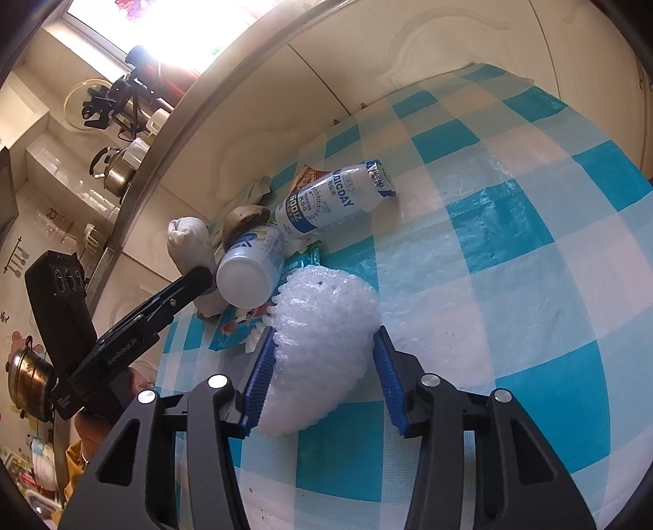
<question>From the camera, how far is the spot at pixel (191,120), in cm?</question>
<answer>~32.7 centimetres</answer>
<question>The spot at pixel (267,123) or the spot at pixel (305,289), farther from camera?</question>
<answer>The spot at pixel (267,123)</answer>
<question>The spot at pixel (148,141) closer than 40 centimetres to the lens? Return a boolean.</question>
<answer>False</answer>
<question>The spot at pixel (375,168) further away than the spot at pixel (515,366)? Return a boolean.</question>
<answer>True</answer>
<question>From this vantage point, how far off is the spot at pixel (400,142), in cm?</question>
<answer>~22.5 centimetres</answer>
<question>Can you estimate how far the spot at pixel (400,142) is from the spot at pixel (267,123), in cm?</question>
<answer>~24.8 centimetres</answer>
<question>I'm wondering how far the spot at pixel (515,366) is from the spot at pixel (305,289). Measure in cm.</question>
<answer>~10.4 centimetres</answer>
